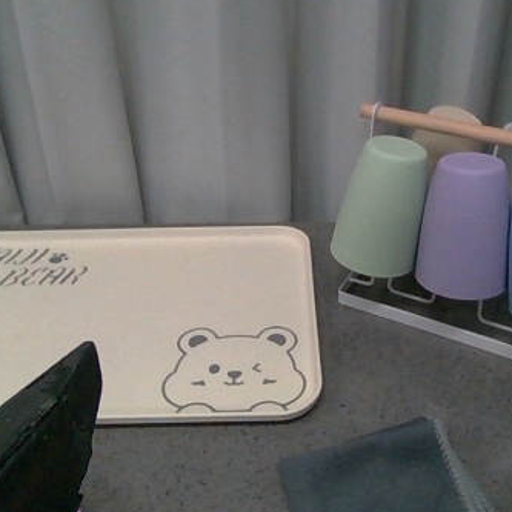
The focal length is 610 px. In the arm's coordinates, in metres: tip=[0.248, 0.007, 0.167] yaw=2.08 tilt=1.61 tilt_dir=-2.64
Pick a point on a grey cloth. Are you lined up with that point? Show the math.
Grey cloth: pixel (386, 505)
Going straight down, the gripper lands: below the image
Gap right in the image ~ 0.047 m
Gap up in the image ~ 0.185 m
Image right, in the arm's axes = (cos(yaw), sin(yaw)) = (cos(2.08), sin(2.08)) = (-0.487, 0.873)
Image up, in the arm's axes = (-sin(yaw), cos(yaw)) = (-0.873, -0.487)
Move = gap right * image right + gap up * image up = 0.047 * (-0.487, 0.873) + 0.185 * (-0.873, -0.487) = (-0.184, -0.049) m
Target = tip + move = (0.248, 0.007) + (-0.184, -0.049) = (0.064, -0.042) m
Distance to move = sqrt((-0.184)**2 + (-0.049)**2) = 0.190 m
Lined up (within 0.02 m)? 0.190 >= 0.02, so no
